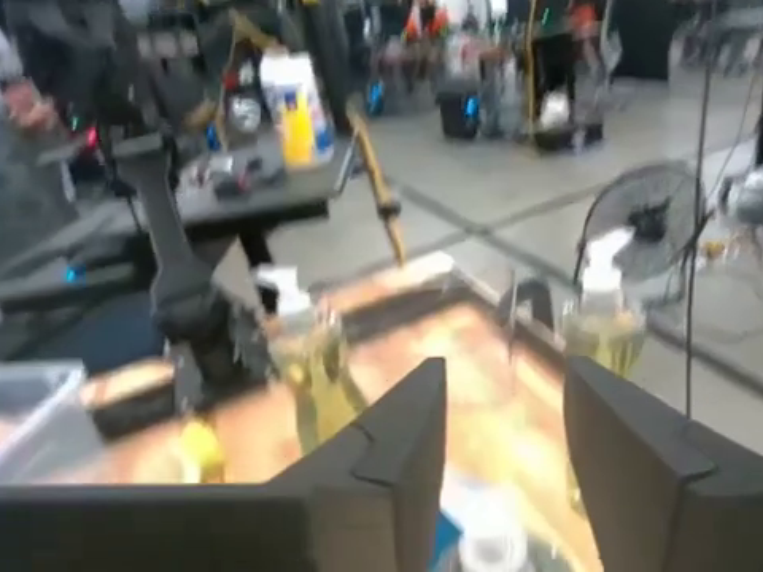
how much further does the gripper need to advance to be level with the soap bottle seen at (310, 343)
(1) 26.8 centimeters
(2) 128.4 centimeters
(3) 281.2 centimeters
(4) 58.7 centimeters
1
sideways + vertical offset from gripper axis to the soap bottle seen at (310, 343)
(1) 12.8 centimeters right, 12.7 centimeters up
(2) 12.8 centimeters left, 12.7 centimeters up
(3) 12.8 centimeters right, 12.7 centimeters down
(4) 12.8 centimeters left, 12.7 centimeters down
4
